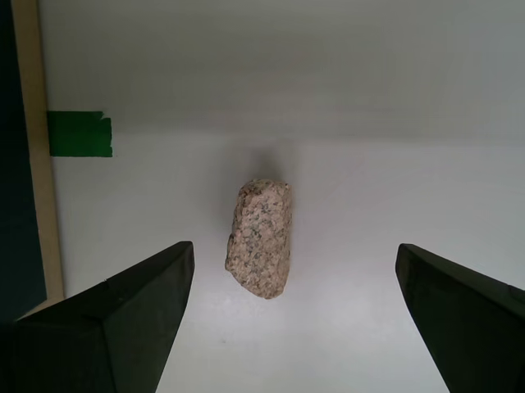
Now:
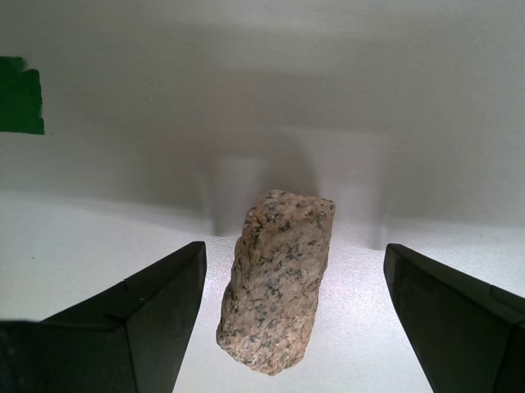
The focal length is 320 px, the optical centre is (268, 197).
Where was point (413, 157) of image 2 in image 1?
[341, 156]
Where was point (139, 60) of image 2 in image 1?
[171, 108]
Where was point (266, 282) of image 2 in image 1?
[250, 226]
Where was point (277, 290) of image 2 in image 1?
[258, 232]
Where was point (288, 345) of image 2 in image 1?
[269, 276]
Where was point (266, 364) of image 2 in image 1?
[255, 286]
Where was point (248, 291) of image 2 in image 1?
[241, 231]
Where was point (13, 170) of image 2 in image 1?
[90, 181]
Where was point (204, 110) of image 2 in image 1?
[211, 136]
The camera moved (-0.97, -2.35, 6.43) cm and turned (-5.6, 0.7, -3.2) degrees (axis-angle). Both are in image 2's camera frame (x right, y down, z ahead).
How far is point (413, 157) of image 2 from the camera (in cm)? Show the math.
Match in image 1: (341, 156)
Lens distortion: small
With the camera's turn undone = (341, 156) rotated by (5.6, -0.7, 3.2) degrees = (341, 128)
Shift in x = 341 - 413 = -72 px
Pixels from centre = 341 - 268 = 73 px
Depth = (focal length * move right - pixels from centre * move ahead) / shift = (320 * (-0.97) - 73 * 6.43) / (-72) = (-310.4 - 469.39) / (-72) = -779.79 / (-72) = 10.8 cm
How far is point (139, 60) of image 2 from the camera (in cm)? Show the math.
Match in image 1: (171, 108)
Lens distortion: small
With the camera's turn undone = (171, 108) rotated by (5.6, -0.7, 3.2) degrees = (170, 67)
Shift in x = 170 - 139 = 31 px
Pixels from centre = 170 - 268 = -98 px
Depth = (focal length * move right - pixels from centre * move ahead) / shift = (320 * (-0.97) - (-98) * 6.43) / 31 = (-310.4 - (-630.14)) / 31 = 319.74 / 31 = 10.3 cm
